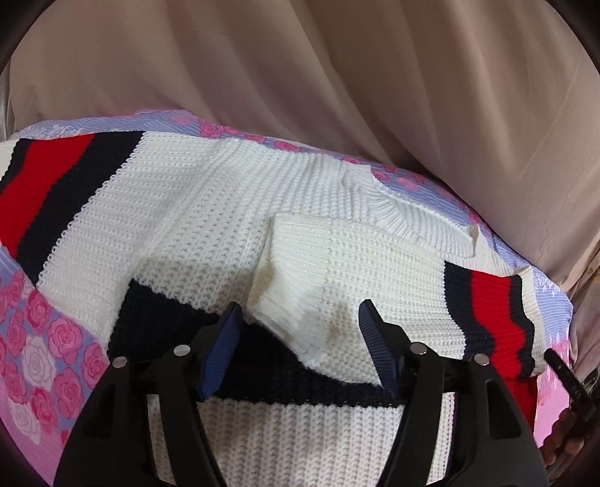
Operator: Where in the image do you see the beige cloth, and how far from the camera (in m)? Not visible? Then just say 'not visible'.
Robot: (338,75), 0.200 m
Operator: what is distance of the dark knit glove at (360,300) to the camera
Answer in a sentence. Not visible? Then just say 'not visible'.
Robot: not visible
